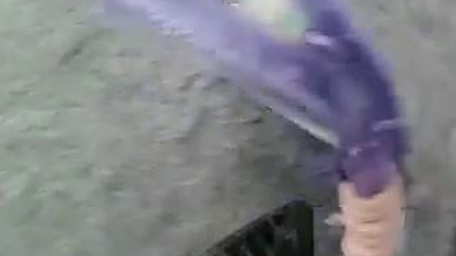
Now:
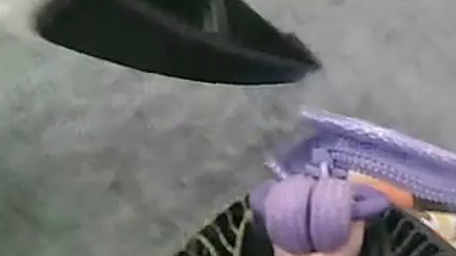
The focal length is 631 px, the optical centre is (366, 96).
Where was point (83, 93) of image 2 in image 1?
[135, 253]
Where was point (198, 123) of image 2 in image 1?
hidden
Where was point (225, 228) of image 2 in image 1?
on the gripper
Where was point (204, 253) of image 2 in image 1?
on the gripper
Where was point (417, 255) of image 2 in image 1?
on the gripper
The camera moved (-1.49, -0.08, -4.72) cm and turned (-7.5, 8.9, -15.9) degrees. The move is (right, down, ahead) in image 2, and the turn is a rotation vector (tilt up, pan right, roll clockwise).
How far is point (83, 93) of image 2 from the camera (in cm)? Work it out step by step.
Match in image 1: (135, 253)
Lens distortion: small
With the camera's turn undone = (135, 253) rotated by (7.5, -8.9, 15.9) degrees = (-3, 90)
Disparity in x = -3 - 83 = -86 px
Pixels from centre = -3 - 366 = -369 px
Depth = (focal length * move right - pixels from centre * move ahead) / disparity = (631 * (-1.49) - (-369) * (-4.72)) / (-86) = (-940.19 - 1741.68) / (-86) = -2681.87 / (-86) = 31.2 cm
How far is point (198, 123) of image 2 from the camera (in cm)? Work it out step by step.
Match in image 1: hidden, so can't triangulate
Depth by eye ≈ 32.1 cm
